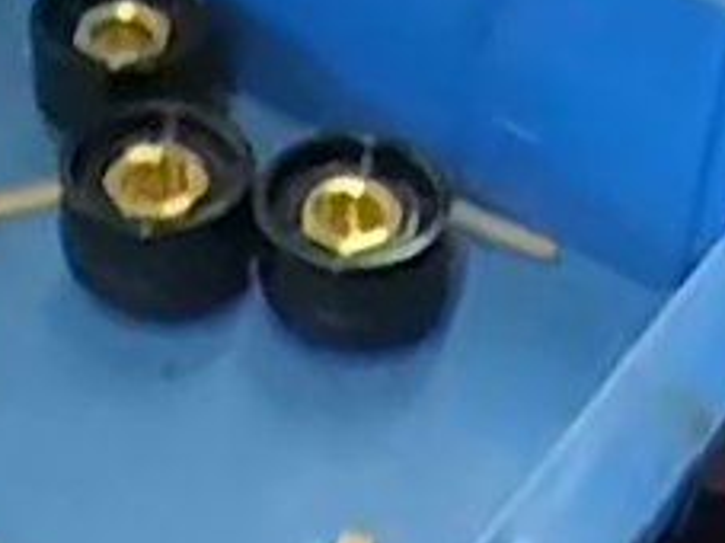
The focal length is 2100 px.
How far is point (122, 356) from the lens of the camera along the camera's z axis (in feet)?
1.362

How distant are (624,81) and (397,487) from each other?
91 mm

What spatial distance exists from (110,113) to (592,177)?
3.99 inches

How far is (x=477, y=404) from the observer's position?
1.341 feet

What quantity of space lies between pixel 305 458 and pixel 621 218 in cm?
8.5

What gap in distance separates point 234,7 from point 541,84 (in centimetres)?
7.8

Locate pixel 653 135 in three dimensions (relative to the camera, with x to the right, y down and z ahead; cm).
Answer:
(5.8, -2.7, 41.4)

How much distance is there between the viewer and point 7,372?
1.337ft

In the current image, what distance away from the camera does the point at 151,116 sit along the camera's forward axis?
1.396 ft

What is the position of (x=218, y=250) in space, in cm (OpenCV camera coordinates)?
(-2.8, -0.4, 41.4)

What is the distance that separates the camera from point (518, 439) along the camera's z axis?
0.405 meters

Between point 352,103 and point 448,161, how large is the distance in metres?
0.027

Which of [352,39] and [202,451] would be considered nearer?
[202,451]

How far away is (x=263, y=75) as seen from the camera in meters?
0.468

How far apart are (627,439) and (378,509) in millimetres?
100

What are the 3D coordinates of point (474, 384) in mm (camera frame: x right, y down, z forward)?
(22, 22, 411)

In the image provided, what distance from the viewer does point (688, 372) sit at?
31.3 centimetres

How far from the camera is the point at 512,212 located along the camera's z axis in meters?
0.445

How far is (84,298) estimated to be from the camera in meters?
0.420

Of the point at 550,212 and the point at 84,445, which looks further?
the point at 550,212
